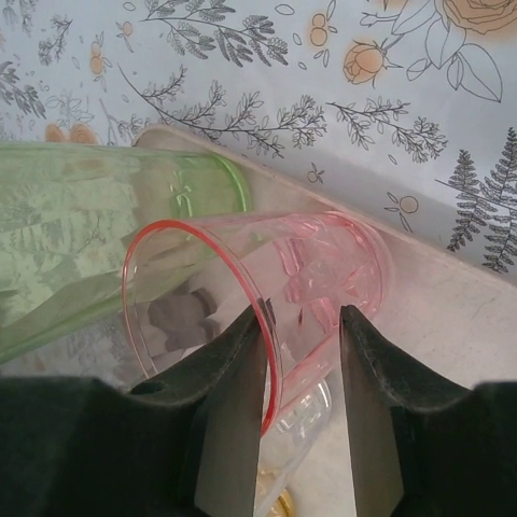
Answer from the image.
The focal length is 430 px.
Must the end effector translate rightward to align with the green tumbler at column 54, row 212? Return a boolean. False
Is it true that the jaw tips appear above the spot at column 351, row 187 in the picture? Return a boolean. False
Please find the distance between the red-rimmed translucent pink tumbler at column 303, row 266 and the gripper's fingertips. 0.017 metres
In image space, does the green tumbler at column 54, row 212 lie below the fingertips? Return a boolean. False
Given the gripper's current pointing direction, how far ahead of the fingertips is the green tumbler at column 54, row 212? 0.020 metres
